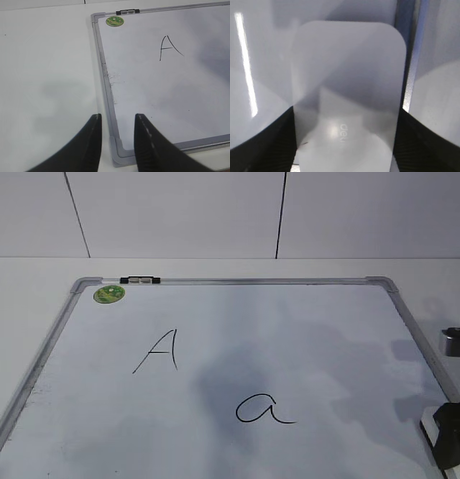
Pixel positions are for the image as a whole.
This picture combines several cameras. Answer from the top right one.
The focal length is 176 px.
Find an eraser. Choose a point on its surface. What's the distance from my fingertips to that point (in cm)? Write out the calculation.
Where the fingertips would meet: at (344, 116), depth ≈ 12.1 cm
Eraser: at (346, 97), depth ≈ 9.8 cm
Ahead = object depth − fingertip depth = 9.8 − 12.1 = -2.3 cm
Right of the fingertips ≈ 0.2 cm
Down from the fingertips ≈ -1.5 cm
Straight-line distance = √(ahead² + right² + down²) = √((-2.3)² + 0.2² + (-1.5)²) = 2.8 cm
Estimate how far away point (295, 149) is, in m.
0.108
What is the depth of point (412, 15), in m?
0.115
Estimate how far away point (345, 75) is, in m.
0.095
